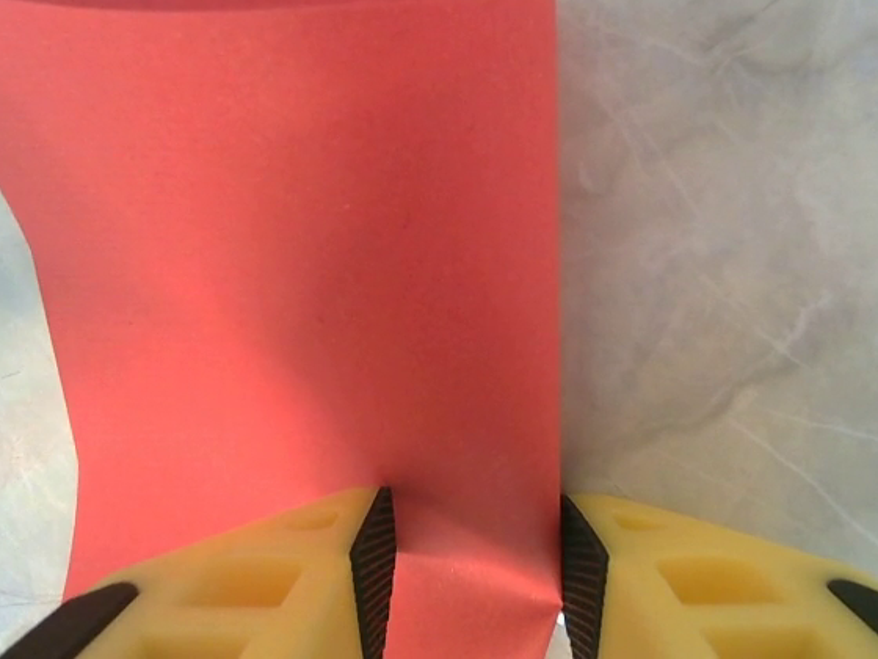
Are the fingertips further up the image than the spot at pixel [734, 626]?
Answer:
Yes.
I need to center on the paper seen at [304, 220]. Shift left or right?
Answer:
Left.
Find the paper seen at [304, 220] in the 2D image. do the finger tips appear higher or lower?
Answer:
Lower.
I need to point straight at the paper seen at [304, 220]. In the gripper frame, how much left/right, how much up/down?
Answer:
Left 0.9 inches; up 1.7 inches.
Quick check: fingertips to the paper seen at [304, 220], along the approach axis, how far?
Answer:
0.4 inches.
